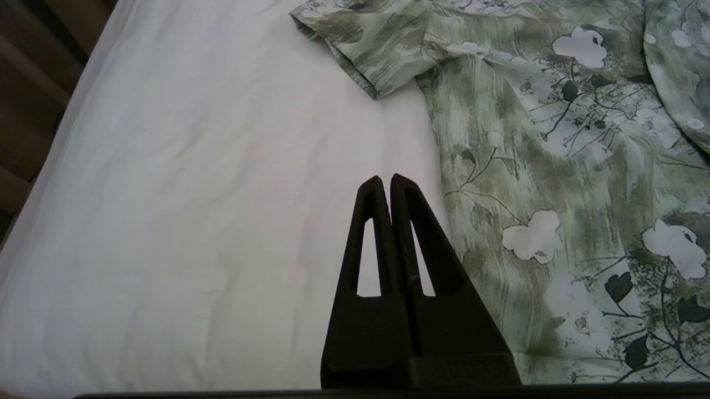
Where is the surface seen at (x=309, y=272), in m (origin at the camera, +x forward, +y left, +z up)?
(0.266, 0.034, -0.050)

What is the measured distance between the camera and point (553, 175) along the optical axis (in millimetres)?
284

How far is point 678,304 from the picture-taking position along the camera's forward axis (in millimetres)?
245

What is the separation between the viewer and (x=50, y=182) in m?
0.311

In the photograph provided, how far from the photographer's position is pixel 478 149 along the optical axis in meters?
0.300

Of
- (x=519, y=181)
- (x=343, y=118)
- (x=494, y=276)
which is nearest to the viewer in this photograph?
(x=494, y=276)

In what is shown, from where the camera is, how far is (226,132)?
0.326 metres

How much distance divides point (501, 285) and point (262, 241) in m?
0.176

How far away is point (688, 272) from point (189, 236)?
0.363 meters

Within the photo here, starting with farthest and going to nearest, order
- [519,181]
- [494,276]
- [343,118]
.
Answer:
[343,118] > [519,181] > [494,276]

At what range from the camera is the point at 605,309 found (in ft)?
0.799

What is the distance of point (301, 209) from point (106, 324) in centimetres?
16.0

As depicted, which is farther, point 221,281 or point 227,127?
point 227,127

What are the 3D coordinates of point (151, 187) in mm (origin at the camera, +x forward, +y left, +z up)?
(303, 172, 15)

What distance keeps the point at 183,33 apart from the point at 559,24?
400 mm

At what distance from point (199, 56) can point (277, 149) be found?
0.154 m

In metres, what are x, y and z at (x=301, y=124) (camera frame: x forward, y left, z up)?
(0.326, 0.049, 0.072)

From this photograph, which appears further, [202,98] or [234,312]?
[202,98]

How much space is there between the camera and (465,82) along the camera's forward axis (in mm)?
330

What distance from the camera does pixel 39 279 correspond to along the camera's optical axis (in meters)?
0.270

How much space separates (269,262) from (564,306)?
209 mm

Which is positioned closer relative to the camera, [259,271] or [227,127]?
[259,271]

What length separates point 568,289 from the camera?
247 millimetres
